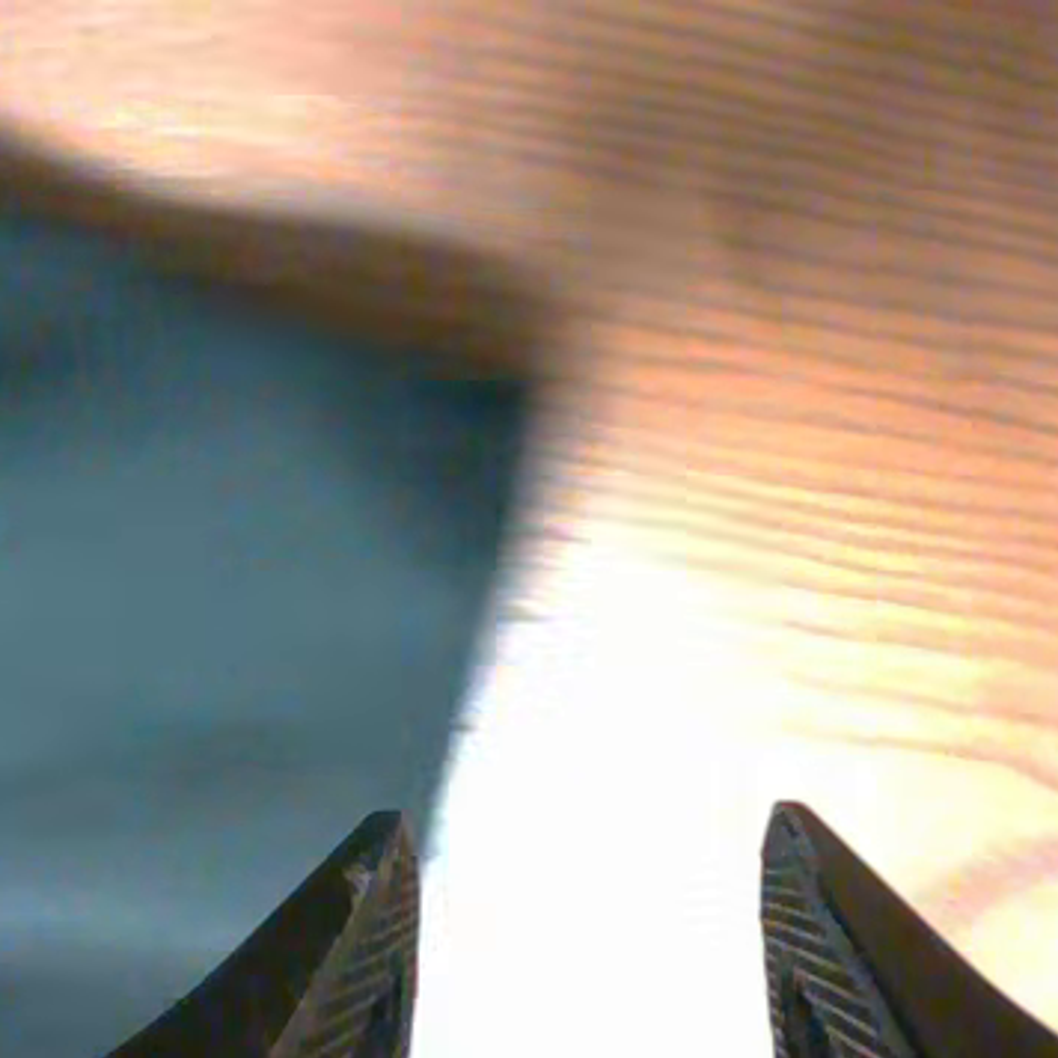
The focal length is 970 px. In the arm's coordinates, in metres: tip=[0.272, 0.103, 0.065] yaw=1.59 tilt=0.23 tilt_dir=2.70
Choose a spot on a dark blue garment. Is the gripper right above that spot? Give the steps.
Dark blue garment: pixel (72, 521)
Spot straight below the gripper: (538, 632)
Offset right in the image ≈ -0.077 m
Offset up in the image ≈ 0.021 m
Image right, in the arm's axes = (cos(yaw), sin(yaw)) = (cos(1.59), sin(1.59)) = (-0.019, 1.000)
Image up, in the arm's axes = (-sin(yaw), cos(yaw)) = (-1.000, -0.019)
Move = offset right · image right + offset up · image up = -0.077 · (-0.019, 1.000) + 0.021 · (-1.000, -0.019) = (-0.020, -0.077) m
Goal = tip + move = (0.272, 0.103) + (-0.020, -0.077) = (0.252, 0.026) m
Length of the move = √((-0.020)² + (-0.077)²) = 0.080 m
Lined up (within 0.02 m)? 0.080 ≥ 0.02, so no
